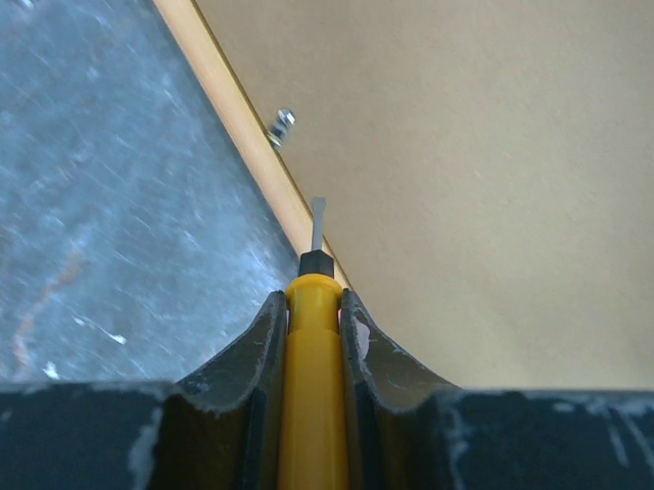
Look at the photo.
the spot at 0,34 camera range: 0.222 m.
the spot at 316,192 camera depth: 0.239 m.
the spot at 631,188 depth: 0.247 m.
